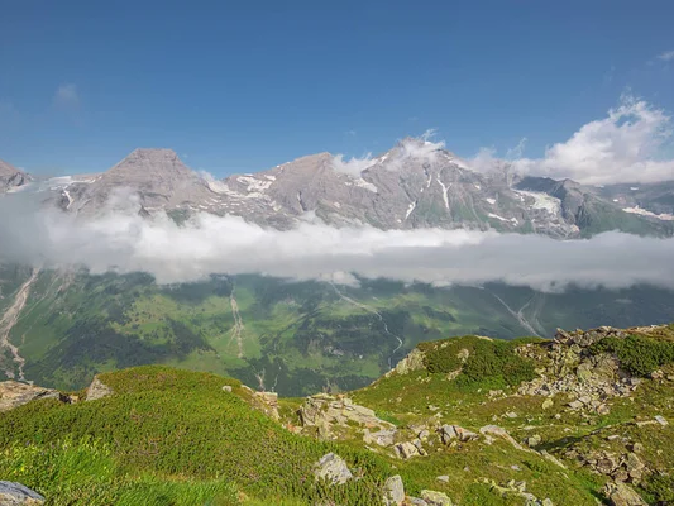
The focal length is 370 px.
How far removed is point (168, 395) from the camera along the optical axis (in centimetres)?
2154

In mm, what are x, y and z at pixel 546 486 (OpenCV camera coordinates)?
(10746, 12057, 19230)

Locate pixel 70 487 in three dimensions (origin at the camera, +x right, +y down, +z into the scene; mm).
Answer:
(-4479, 3947, 5926)

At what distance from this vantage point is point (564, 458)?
23.9 meters

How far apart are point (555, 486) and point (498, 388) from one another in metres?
29.1

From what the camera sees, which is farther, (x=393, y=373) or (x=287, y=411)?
(x=393, y=373)

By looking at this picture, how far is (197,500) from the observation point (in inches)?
306

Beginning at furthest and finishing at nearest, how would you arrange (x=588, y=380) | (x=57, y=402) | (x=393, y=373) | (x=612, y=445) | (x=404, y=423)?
(x=393, y=373)
(x=588, y=380)
(x=404, y=423)
(x=612, y=445)
(x=57, y=402)

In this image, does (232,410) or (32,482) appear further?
(232,410)

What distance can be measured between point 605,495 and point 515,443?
19.8 feet

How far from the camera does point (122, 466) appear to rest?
1090 centimetres

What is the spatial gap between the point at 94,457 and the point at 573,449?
27.9m

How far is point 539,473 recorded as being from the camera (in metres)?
20.5

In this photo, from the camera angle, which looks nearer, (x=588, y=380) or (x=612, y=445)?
(x=612, y=445)

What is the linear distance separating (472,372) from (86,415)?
45918mm

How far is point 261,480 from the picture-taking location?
13.4 metres

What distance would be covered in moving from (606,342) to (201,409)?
48.7 m

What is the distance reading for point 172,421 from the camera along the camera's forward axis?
56.4 ft

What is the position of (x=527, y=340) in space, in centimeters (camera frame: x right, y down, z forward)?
(2779, 1302, 5465)

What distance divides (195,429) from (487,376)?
43.0 m

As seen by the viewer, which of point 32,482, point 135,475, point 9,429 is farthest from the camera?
point 9,429

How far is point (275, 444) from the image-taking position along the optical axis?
1612cm

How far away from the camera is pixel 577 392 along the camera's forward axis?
4161 cm
